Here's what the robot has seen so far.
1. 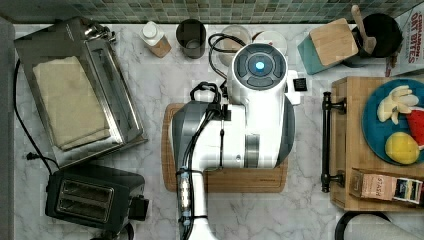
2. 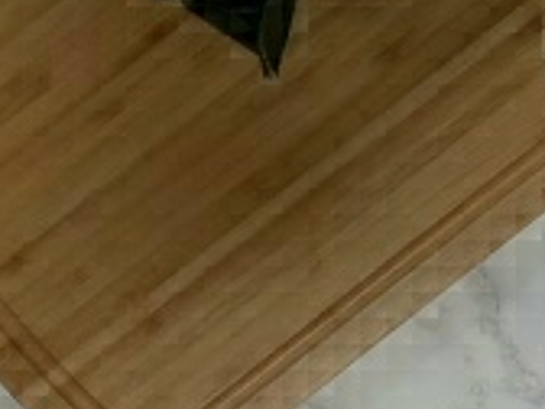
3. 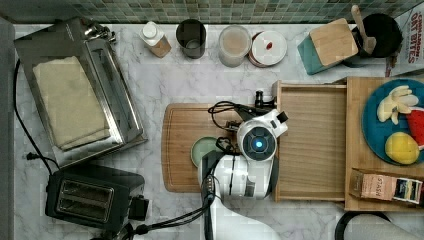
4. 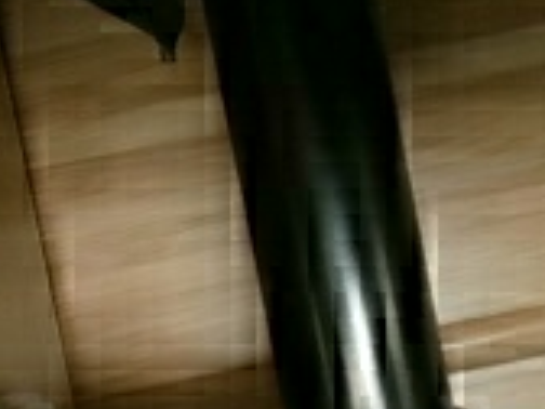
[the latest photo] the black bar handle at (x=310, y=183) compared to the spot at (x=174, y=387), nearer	The black bar handle at (x=310, y=183)
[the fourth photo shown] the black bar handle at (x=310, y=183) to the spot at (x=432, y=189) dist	0.087 m
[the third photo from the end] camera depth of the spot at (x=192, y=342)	0.430 m
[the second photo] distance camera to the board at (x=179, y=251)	0.438 m
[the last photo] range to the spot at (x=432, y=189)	0.199 m
